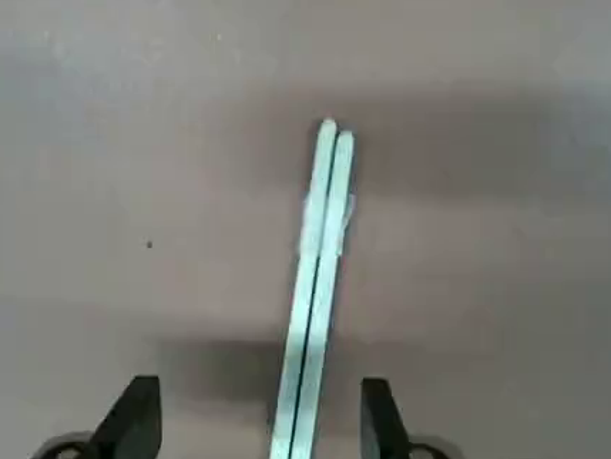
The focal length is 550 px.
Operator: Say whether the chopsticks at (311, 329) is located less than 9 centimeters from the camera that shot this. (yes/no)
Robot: no
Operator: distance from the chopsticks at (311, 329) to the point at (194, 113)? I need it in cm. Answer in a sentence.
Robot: A straight line from the chopsticks at (311, 329) to the point at (194, 113) would be 7.7 centimeters long.
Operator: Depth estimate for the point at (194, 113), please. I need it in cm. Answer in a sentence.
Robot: From where the picture was taken, the point at (194, 113) is about 16.8 centimeters away.
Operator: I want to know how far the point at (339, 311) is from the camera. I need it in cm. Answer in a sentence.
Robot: The point at (339, 311) has a depth from the camera of 17.9 centimeters.
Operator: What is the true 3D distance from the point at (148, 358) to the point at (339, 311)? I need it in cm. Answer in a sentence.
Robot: From the point at (148, 358) to the point at (339, 311) it is 6.6 centimeters.
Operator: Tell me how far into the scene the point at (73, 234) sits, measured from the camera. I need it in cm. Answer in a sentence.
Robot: From where the picture was taken, the point at (73, 234) is about 17.8 centimeters away.
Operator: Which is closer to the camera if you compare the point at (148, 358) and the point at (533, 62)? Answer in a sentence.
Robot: Measured from the camera, the closer of the point at (148, 358) and the point at (533, 62) is the point at (533, 62).
